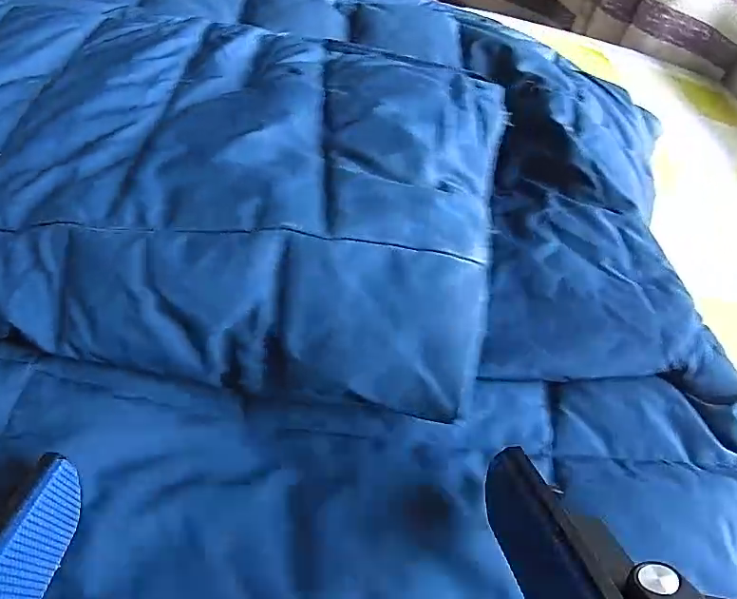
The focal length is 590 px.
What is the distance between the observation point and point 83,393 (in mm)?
124

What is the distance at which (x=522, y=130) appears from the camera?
0.649ft

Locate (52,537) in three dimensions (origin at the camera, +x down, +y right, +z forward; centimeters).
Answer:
(4.3, -5.5, 8.7)

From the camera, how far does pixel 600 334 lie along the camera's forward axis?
148mm

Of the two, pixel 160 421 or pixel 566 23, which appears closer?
pixel 160 421

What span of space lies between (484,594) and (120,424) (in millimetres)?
89

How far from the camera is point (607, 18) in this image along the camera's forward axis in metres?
0.416

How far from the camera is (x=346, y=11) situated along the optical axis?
0.239m

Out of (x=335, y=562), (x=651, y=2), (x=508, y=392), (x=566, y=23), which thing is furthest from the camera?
(x=566, y=23)

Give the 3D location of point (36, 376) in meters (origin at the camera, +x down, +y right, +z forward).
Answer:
(0.019, -0.080, 0.125)

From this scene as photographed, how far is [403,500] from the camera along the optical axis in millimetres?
122

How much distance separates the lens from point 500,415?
13.9cm

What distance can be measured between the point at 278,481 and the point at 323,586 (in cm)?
2.5

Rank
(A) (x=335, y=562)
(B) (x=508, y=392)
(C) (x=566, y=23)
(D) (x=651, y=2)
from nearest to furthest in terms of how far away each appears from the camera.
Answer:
(A) (x=335, y=562)
(B) (x=508, y=392)
(D) (x=651, y=2)
(C) (x=566, y=23)

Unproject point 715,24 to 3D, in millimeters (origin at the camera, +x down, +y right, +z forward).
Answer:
(-206, 273, 355)

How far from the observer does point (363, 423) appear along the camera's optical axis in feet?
0.431

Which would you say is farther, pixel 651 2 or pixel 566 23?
pixel 566 23

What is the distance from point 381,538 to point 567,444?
52 millimetres

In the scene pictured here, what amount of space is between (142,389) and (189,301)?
0.027m

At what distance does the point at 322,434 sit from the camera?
12.8cm

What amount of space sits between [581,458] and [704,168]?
9.37 inches

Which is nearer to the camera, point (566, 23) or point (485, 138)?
point (485, 138)

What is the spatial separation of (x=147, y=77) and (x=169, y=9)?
0.085m
